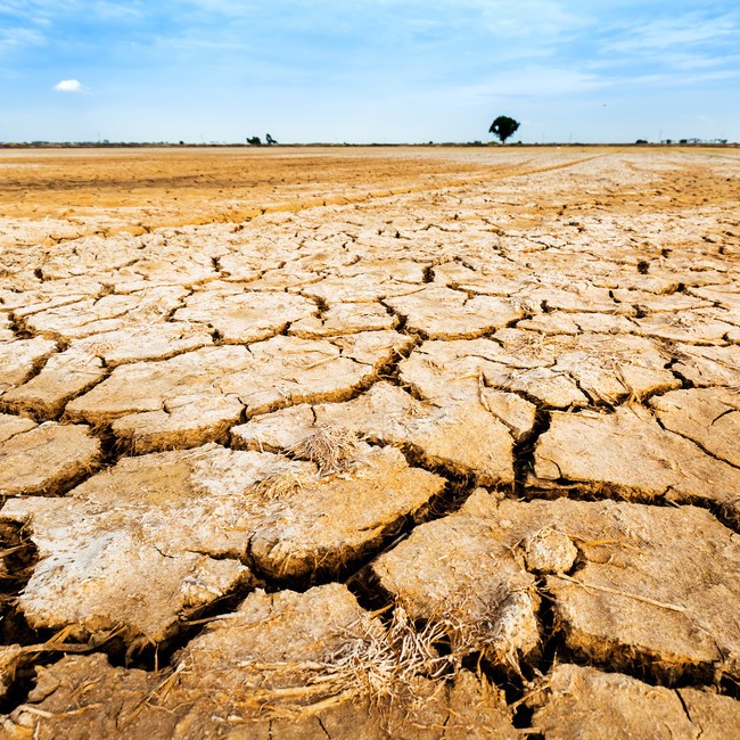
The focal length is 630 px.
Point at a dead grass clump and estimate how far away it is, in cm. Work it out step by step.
Pixel: (375, 668)
Endpoints: (244, 703), (477, 640)
Span in pixels = sqrt((477 - 244)**2 + (703 - 640)**2) = 241 px
True span ~ 25.0 cm
Depth = focal length * true span / span in pixels = 630 * 25.0 / 241 = 65.4 cm
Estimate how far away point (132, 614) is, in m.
0.725
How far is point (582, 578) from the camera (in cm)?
77.9
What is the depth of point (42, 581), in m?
0.763
